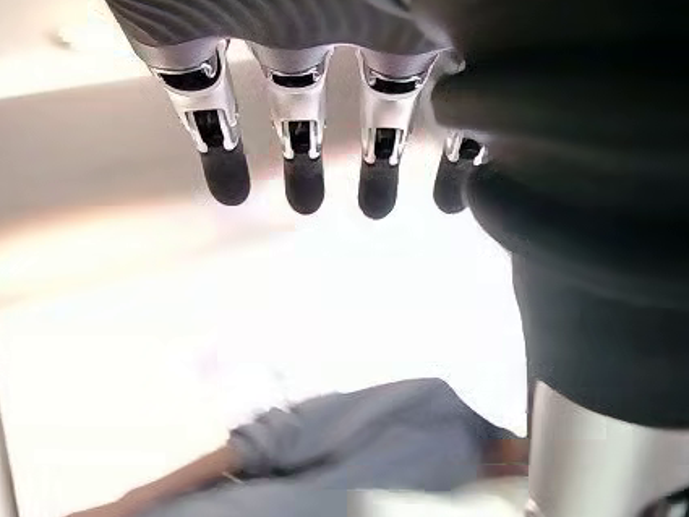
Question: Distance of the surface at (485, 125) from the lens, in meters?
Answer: 0.07m

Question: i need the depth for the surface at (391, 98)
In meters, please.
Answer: 0.15m

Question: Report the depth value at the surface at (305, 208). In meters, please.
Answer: 0.20m

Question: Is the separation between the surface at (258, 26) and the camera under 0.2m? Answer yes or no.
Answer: yes

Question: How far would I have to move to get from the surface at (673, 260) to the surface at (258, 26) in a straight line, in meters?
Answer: 0.09m

